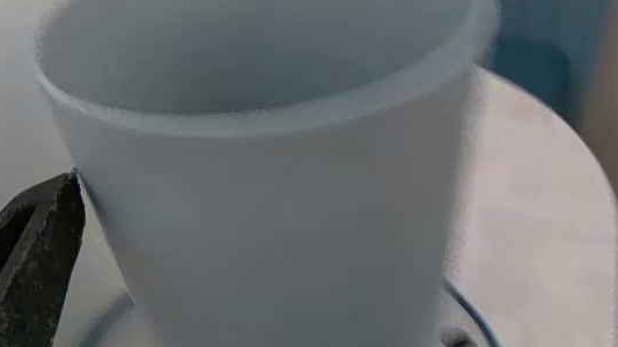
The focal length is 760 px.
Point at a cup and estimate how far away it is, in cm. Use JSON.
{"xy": [259, 68], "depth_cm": 17.7}
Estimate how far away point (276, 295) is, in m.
0.133
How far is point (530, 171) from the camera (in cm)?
37.1
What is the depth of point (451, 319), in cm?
23.0
